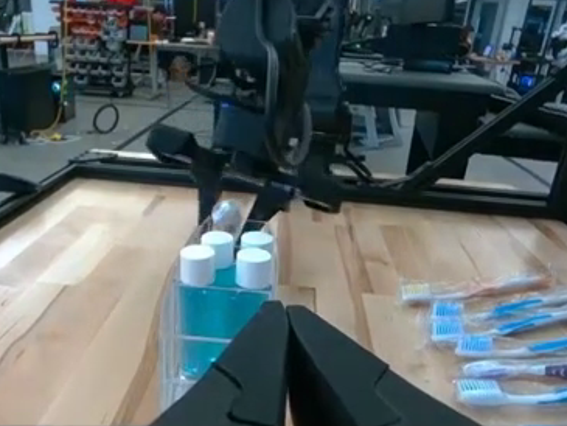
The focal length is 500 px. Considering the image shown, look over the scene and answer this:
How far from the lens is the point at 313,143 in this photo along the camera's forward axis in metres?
0.747

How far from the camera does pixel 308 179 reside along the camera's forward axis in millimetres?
500

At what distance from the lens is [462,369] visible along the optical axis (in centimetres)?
39.5

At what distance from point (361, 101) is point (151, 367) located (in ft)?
2.979

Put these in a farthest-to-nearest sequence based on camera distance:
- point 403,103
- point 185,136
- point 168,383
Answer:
1. point 403,103
2. point 185,136
3. point 168,383

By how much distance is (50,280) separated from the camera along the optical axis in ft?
1.522

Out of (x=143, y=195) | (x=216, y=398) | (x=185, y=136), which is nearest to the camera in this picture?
(x=216, y=398)

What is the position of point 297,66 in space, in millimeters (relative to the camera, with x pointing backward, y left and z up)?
(-421, -10, 120)

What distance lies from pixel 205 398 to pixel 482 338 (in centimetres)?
41.9

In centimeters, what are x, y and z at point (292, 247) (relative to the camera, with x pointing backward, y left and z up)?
(-58.7, -0.9, -4.1)

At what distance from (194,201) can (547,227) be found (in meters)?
0.489

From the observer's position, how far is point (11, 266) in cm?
47.9

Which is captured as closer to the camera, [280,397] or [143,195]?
[280,397]

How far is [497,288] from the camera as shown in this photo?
0.529 meters

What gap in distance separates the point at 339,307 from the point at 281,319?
0.385m

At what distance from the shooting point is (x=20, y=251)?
0.513m

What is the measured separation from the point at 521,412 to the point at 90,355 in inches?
12.33

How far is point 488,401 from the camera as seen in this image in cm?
36.1

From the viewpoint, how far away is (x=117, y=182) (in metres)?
0.747

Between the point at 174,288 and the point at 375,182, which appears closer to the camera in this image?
the point at 174,288

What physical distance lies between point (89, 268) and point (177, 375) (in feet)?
0.723

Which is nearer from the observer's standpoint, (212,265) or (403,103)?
(212,265)

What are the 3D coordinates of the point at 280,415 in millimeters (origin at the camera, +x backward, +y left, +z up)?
(-63, 0, -26)
